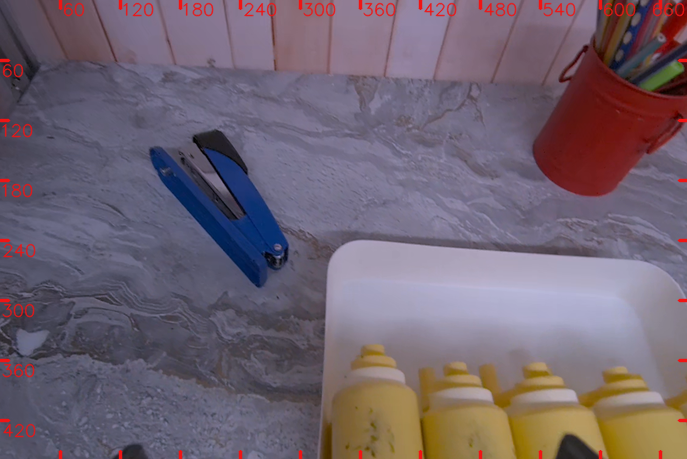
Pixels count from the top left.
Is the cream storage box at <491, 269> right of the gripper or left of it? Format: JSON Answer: {"value": "right"}
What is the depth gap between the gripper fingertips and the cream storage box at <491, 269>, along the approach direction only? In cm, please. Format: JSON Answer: {"value_cm": 21}
